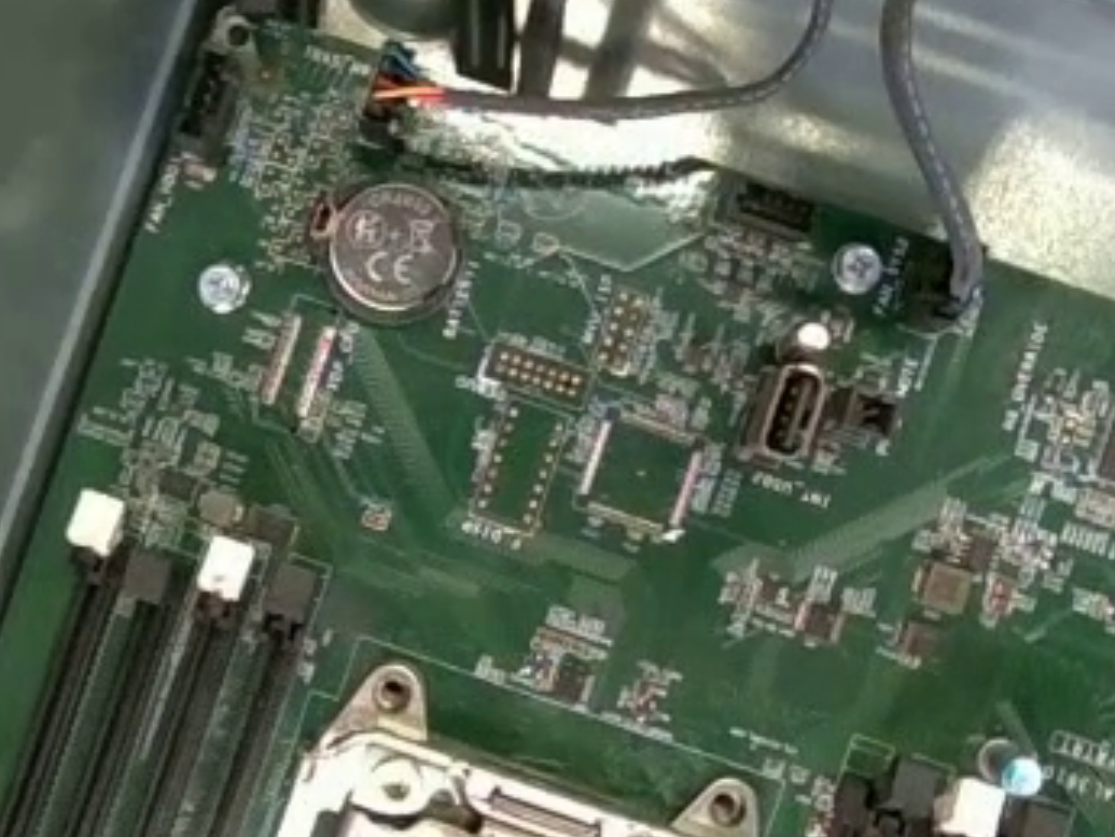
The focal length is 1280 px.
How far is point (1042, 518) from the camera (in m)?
0.20
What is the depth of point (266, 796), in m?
0.20
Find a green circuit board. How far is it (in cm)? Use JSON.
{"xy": [677, 315], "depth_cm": 20.3}
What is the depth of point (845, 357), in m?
0.20
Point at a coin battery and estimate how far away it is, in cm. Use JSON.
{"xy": [392, 250], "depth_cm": 19.8}
